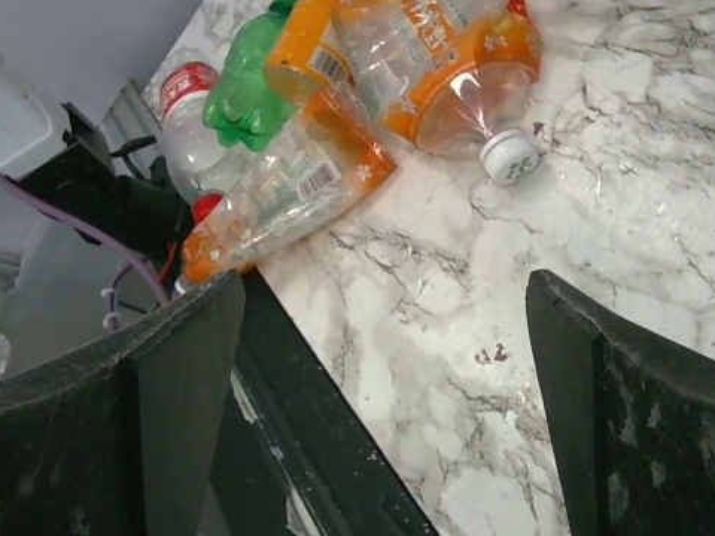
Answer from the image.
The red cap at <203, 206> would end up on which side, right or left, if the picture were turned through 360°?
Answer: Left.
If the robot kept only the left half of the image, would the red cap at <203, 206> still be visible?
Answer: Yes.
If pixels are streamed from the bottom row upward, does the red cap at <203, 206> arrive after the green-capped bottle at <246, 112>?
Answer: No.
